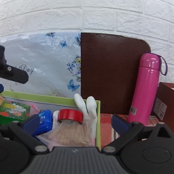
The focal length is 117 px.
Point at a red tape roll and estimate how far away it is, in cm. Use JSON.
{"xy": [70, 116], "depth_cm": 18.2}
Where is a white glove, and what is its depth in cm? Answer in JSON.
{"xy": [91, 105], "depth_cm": 21.3}
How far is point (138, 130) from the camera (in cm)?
7.3
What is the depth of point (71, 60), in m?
0.34
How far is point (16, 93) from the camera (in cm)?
27.5
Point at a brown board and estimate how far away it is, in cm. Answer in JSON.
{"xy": [112, 71], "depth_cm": 32.4}
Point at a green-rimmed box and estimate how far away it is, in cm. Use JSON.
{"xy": [58, 99], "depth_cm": 25.7}
